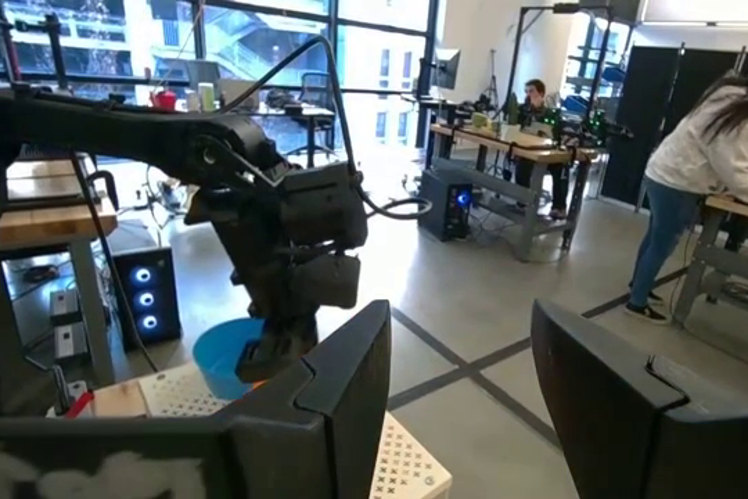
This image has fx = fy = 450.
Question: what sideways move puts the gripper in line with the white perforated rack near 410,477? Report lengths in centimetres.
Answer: Left: 2.9 cm.

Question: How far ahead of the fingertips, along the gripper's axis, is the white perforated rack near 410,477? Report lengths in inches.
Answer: Around 9.6 in.

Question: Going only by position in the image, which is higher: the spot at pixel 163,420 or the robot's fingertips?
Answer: The robot's fingertips.

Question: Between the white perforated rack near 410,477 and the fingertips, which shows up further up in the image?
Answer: The fingertips.

